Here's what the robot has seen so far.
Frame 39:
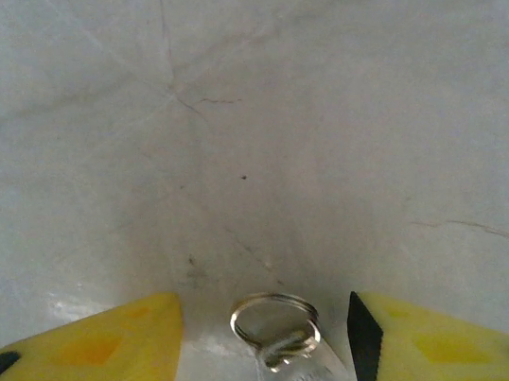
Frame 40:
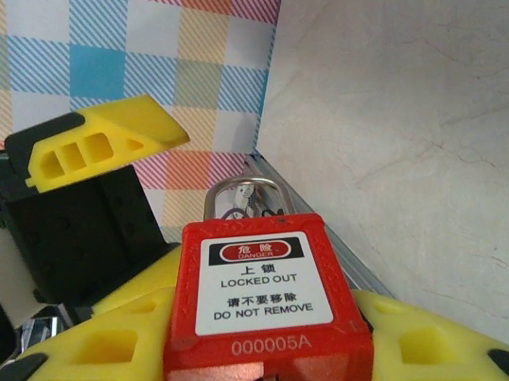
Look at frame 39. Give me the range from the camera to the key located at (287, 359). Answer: I'd say 9.7cm.
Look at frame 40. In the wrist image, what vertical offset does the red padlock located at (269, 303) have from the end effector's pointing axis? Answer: 1.5cm up in the tool frame.
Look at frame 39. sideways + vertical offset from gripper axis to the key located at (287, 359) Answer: Needs 0.6cm right and 1.5cm down to point at the key located at (287, 359).
